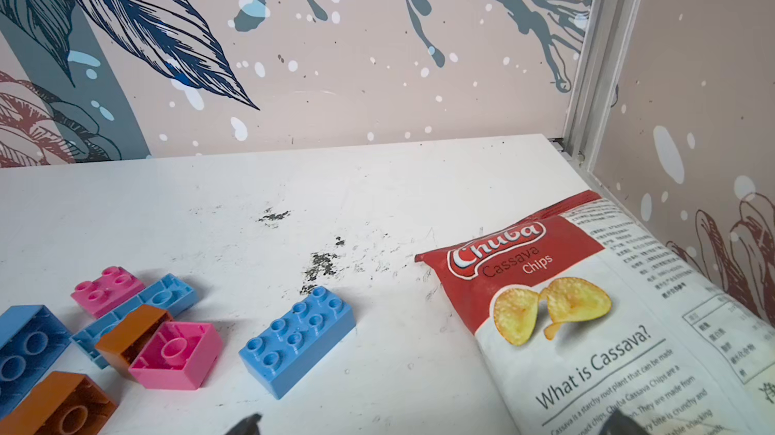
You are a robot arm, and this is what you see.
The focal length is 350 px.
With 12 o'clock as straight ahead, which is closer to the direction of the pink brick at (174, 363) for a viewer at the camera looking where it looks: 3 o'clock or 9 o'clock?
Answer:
9 o'clock.
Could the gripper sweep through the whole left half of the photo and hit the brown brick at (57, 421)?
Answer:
Yes.
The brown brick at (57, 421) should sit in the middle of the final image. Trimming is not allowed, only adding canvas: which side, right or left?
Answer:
Left.
